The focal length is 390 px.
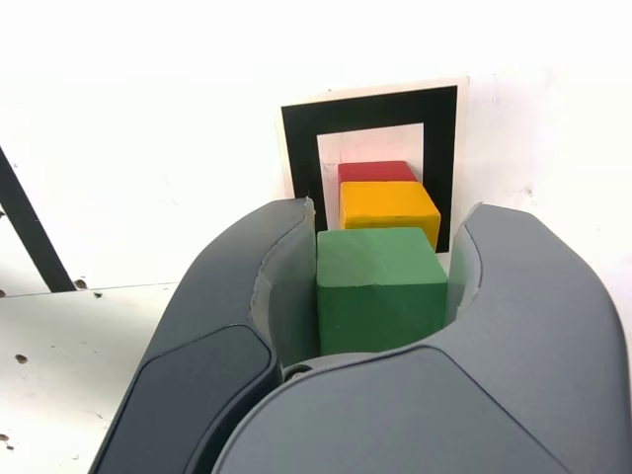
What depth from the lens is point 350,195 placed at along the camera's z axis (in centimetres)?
18.2

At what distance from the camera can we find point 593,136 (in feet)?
0.72

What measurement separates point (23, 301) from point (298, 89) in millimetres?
256

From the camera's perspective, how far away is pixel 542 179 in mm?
233

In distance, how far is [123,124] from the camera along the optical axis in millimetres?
221

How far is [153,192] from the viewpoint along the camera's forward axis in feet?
0.79

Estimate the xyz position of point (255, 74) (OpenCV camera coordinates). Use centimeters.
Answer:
(-3.1, -8.8, 20.7)

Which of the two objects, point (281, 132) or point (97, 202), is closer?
point (281, 132)

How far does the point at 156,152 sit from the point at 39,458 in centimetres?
35.6

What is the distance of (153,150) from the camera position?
0.23 m

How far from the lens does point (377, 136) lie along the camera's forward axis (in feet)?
0.73

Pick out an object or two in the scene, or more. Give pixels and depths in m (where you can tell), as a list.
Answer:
- green cube (381, 286)
- red cube (375, 171): 0.216 m
- yellow cube (389, 204): 0.172 m

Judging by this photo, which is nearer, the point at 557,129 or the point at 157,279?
the point at 557,129

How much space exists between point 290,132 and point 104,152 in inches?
4.45

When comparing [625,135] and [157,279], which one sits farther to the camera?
[157,279]

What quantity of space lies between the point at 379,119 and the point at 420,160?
1.37 inches

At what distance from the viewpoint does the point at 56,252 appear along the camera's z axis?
0.26m

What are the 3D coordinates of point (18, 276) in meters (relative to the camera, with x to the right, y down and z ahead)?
(-0.211, 0.028, 0.273)
